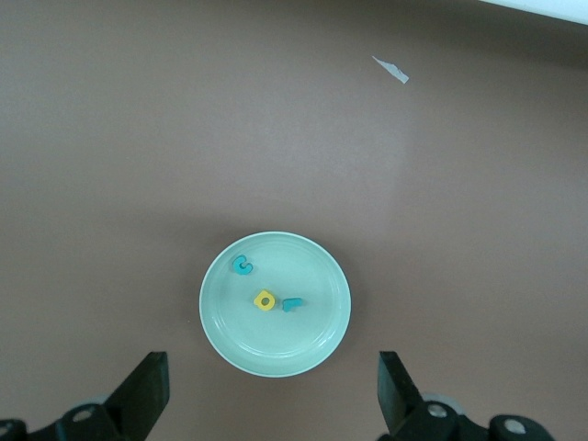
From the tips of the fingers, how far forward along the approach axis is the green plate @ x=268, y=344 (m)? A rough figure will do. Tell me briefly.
That'd be 0.32 metres.
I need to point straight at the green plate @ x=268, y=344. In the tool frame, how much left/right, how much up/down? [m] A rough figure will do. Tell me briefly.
The gripper should go 0.03 metres left and 0.13 metres down.
